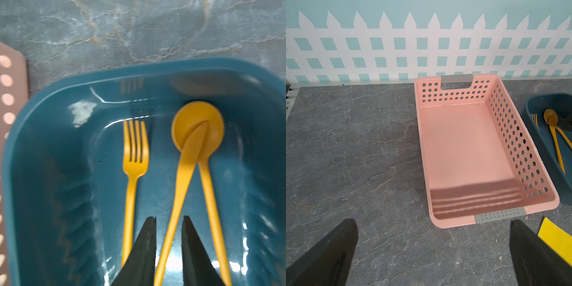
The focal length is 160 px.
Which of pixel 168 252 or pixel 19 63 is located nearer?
pixel 168 252

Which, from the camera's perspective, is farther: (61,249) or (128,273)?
(61,249)

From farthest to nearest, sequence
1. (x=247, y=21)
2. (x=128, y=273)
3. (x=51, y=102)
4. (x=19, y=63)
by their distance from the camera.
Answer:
(x=19, y=63)
(x=247, y=21)
(x=51, y=102)
(x=128, y=273)

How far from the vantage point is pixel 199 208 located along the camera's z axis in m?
0.135

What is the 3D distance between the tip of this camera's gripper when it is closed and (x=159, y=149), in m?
0.062

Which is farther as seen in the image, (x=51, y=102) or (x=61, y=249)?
(x=61, y=249)

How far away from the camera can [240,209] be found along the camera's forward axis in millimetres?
125

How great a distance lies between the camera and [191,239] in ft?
0.237

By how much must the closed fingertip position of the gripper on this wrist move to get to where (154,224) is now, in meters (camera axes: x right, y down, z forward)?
(-0.008, -0.006, -0.006)

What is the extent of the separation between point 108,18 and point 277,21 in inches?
5.83

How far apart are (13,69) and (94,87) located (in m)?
0.113

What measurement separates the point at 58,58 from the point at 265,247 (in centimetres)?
23.2

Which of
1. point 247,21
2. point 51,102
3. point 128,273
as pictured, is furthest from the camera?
point 247,21

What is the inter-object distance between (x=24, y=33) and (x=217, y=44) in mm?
185

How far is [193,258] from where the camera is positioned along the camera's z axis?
2.48 inches

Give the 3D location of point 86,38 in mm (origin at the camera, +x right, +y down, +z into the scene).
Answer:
(-52, -92, 157)

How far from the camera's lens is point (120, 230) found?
15.5 cm

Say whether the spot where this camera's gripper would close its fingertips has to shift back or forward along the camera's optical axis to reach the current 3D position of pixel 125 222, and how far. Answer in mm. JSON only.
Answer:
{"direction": "forward", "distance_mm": 54}

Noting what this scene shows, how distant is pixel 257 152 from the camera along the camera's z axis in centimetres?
10.4

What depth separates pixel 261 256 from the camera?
11.3cm

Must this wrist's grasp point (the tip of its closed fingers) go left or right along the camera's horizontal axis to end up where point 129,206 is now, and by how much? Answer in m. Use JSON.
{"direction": "left", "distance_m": 0.026}

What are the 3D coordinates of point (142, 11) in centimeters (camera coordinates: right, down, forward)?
(0.1, -11.1, 14.2)

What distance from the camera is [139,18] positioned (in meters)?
0.143

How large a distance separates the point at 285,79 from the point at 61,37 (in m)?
0.206

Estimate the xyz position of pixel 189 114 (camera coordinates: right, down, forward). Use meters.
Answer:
(0.037, -0.021, 0.121)

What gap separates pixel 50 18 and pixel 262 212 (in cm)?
24.5

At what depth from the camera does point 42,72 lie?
0.560 feet
